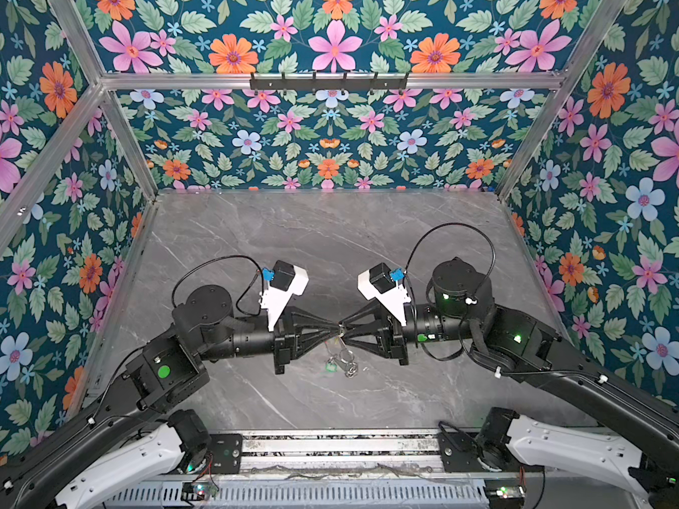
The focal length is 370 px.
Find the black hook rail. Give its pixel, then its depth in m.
(313, 82), 0.936 m
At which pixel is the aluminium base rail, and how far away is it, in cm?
(385, 469), 73.9 cm
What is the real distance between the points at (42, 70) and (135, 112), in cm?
27.0
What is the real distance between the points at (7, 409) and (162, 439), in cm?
33.1
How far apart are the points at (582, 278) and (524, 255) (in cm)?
20.5
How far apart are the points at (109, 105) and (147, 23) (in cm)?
25.3
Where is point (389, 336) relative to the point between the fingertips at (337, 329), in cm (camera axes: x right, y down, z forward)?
7.2, 0.4, -2.3
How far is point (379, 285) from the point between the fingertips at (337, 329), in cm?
10.1
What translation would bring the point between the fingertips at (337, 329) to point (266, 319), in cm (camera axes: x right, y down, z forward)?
-10.3, -2.3, -3.5
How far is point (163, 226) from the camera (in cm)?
115.8
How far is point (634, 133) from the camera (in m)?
0.773
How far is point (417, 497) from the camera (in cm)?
71.3
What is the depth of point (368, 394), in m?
0.837
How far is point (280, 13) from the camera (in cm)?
83.7
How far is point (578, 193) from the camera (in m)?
0.935
